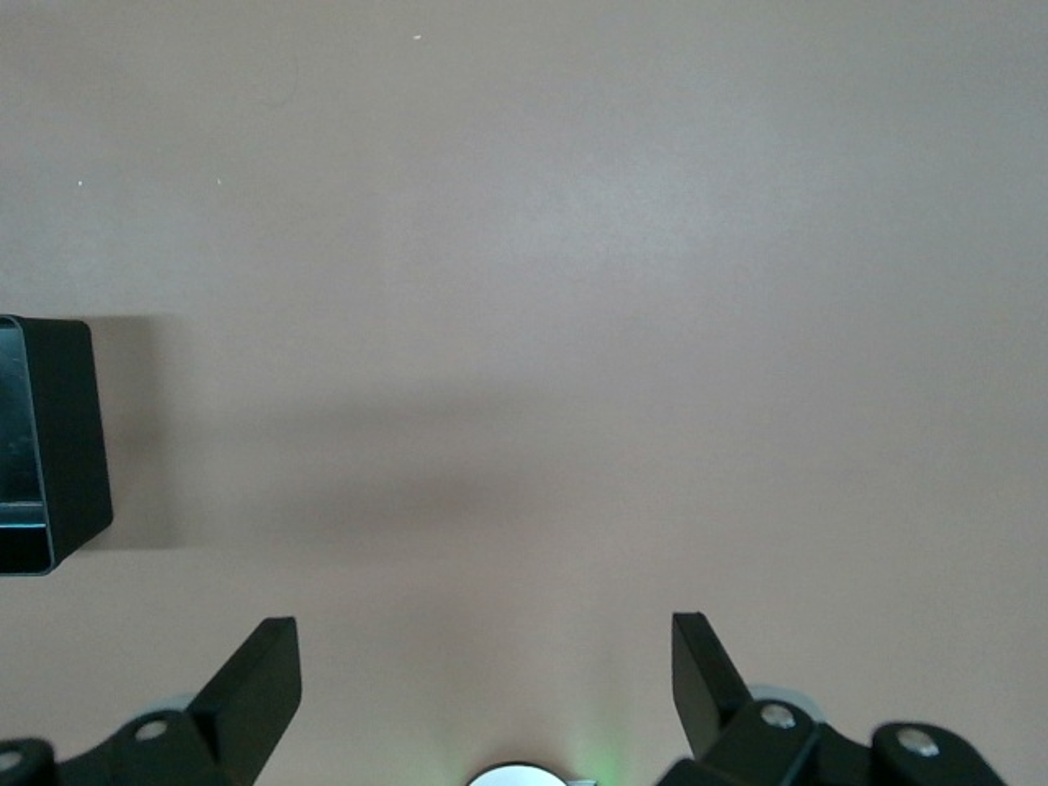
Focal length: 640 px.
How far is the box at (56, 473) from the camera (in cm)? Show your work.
Actual size ~ 23.0 cm
Endpoints: (56, 320), (56, 565)
Size in pixels = 565 - 320 = 245 px
Distance = focal length * actual size / size in pixels = 640 * 23.0 / 245 = 60.1 cm
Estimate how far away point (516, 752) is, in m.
0.730
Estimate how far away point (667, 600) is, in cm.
69.8
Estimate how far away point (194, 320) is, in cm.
65.1
